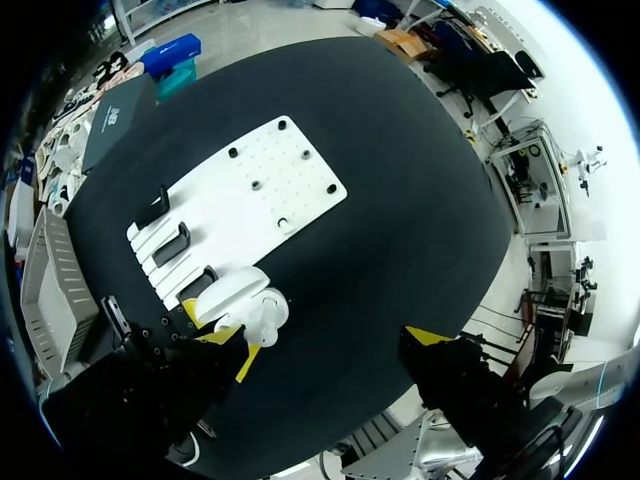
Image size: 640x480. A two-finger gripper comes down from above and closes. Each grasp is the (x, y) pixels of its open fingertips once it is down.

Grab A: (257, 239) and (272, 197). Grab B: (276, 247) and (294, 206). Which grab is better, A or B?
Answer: B

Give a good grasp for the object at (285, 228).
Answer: [[271, 232], [296, 220]]

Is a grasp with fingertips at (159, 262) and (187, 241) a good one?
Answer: No

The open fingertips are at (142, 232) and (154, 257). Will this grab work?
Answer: No

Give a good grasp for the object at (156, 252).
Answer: [[170, 234], [186, 260]]

